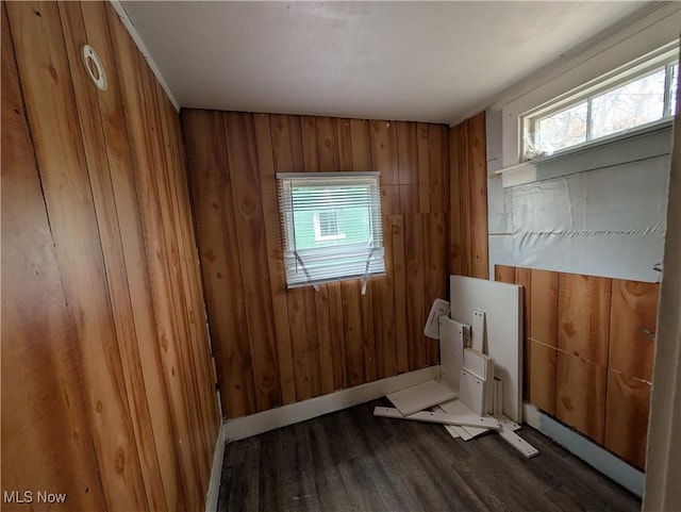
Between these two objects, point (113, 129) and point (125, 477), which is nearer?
point (125, 477)

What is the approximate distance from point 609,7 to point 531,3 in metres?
0.38

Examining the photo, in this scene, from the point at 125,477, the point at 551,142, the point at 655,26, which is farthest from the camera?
the point at 551,142

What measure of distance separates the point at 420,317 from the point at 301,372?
1.15 m

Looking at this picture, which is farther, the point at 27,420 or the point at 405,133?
the point at 405,133

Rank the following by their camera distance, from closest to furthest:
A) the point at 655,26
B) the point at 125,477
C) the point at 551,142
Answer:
1. the point at 125,477
2. the point at 655,26
3. the point at 551,142

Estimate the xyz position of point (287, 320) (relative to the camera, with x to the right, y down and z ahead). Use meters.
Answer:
(-0.41, 0.50, 2.04)

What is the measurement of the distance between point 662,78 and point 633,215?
61 cm

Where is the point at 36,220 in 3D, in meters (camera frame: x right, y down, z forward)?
(-0.57, -0.07, 0.49)

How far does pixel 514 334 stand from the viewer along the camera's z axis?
6.12 feet

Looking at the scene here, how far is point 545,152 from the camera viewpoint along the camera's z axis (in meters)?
1.67

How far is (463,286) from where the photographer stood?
2262mm

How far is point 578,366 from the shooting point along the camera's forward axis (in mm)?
1578

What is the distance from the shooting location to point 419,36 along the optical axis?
1188 millimetres

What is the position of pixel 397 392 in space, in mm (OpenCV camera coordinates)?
(504, 1206, 2338)

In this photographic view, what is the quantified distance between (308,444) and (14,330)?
1916 millimetres

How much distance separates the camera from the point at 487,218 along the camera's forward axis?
2.06 metres

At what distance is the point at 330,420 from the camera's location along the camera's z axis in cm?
209

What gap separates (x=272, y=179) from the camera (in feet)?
6.24

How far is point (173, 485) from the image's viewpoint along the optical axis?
38.9 inches

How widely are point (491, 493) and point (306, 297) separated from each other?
1.59m

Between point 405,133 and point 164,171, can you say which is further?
point 405,133

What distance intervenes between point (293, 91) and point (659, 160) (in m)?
1.85
